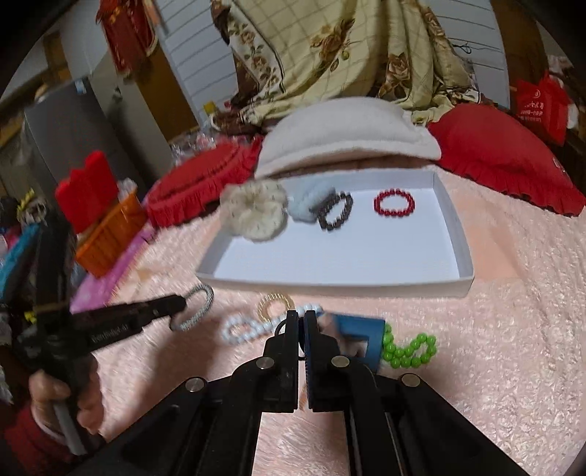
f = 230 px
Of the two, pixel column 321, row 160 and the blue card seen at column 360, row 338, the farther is pixel column 321, row 160.
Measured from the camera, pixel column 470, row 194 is 0.26 meters away.
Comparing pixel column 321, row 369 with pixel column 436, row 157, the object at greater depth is pixel column 436, row 157.
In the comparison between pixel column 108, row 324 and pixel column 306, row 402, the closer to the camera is pixel column 108, row 324.
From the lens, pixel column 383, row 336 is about 0.17 meters away.
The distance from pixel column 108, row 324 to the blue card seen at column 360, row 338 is 0.20 meters.
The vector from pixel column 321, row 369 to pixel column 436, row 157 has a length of 0.39 meters.
